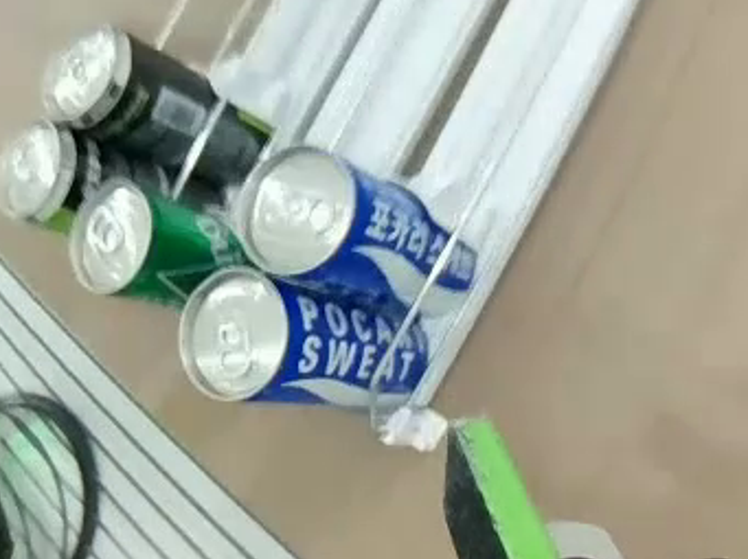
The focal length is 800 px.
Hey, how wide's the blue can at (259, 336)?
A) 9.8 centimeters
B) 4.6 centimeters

B

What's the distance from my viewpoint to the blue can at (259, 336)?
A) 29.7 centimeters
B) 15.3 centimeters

A

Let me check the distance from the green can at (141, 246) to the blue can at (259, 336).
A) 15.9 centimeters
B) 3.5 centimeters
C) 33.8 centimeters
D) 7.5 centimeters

D

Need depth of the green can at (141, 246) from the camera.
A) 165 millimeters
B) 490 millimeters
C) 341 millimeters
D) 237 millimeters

C

